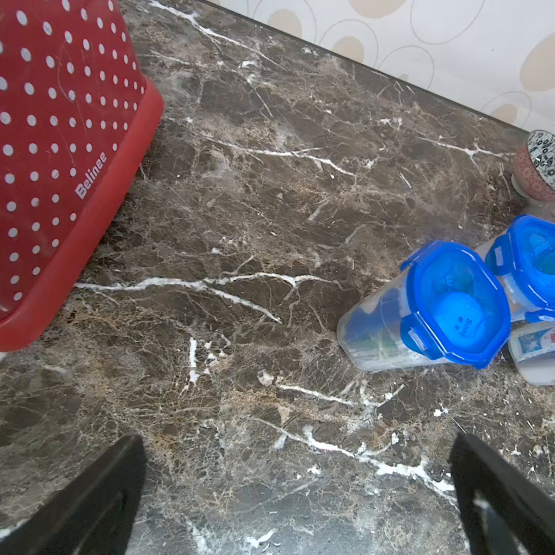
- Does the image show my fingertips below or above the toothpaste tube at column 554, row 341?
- Below.
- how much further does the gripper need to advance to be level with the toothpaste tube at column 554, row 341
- 8.5 in.
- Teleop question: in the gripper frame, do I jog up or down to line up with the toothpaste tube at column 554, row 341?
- Down.
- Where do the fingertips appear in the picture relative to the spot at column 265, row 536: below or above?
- Above.
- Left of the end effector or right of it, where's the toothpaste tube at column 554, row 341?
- Right.
